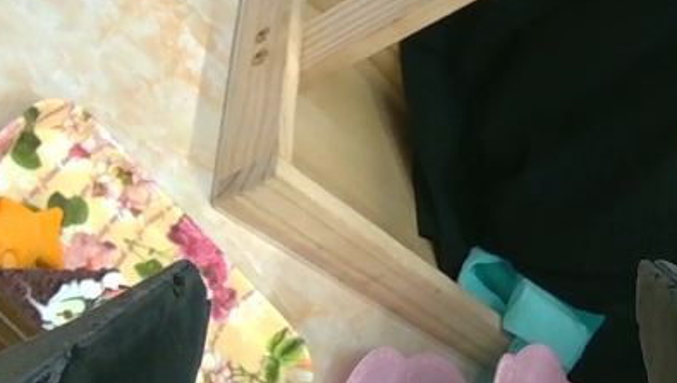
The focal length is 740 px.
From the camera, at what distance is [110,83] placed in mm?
425

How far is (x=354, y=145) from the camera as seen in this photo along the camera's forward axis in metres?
0.61

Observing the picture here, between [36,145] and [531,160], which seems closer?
[36,145]

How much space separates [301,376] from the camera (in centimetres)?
43.7

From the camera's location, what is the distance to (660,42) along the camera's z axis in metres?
0.52

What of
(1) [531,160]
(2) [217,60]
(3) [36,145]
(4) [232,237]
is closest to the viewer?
(3) [36,145]

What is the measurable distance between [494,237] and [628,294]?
0.432ft

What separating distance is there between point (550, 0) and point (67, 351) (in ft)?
1.80

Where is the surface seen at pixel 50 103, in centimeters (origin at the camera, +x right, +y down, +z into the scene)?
(-13.4, -4.1, 36.4)

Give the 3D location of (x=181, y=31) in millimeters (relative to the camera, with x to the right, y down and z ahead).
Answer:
(-100, -103, 491)

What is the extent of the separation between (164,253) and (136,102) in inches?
3.61

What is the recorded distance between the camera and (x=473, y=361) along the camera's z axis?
0.62 m

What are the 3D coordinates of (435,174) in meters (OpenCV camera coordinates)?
(0.087, -0.015, 0.654)

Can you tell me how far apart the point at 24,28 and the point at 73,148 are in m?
0.07

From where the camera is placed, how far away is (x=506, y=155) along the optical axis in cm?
63.4

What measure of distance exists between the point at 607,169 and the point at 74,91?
1.234ft

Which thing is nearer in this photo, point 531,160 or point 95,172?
point 95,172

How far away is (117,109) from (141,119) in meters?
0.02

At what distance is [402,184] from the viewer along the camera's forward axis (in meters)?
0.65

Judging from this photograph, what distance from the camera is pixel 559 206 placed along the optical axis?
58.5 centimetres

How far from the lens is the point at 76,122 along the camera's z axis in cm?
37.7

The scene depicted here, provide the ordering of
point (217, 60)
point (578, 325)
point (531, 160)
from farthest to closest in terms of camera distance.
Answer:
point (531, 160) > point (578, 325) > point (217, 60)
